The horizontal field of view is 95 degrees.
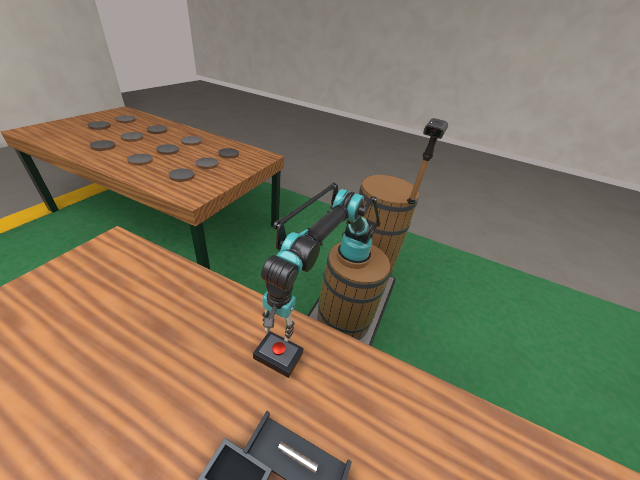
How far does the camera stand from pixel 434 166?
489.9 cm

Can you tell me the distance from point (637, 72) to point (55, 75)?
342.46 inches

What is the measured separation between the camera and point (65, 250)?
2.459m

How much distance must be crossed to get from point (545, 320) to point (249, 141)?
4519 mm

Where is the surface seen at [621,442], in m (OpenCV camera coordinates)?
(1.833, 1.231, 1.766)

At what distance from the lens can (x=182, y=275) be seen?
1234mm

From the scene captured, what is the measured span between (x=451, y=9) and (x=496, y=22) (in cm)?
80.6

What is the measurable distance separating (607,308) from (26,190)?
586.9 cm

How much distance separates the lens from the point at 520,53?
5.107 metres

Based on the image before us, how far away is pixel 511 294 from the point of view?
266.9 centimetres

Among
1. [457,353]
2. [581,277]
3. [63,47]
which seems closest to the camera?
[457,353]

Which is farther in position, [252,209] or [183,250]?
[252,209]

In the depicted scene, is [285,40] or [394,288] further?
[285,40]

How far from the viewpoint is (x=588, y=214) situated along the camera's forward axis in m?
4.156

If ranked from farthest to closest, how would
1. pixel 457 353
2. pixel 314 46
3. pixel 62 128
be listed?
pixel 314 46
pixel 62 128
pixel 457 353

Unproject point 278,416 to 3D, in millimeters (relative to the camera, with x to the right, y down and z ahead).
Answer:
(-122, 520, 856)

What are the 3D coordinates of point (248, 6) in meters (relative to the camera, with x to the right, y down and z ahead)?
(-1.633, -5.331, 6.631)

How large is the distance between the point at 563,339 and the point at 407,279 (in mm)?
1276

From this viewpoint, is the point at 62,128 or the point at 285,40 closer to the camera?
the point at 62,128

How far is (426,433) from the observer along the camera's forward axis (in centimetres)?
86.6

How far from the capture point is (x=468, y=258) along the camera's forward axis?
3.016 metres

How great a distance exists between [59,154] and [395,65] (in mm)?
5990

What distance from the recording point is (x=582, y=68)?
4879 millimetres
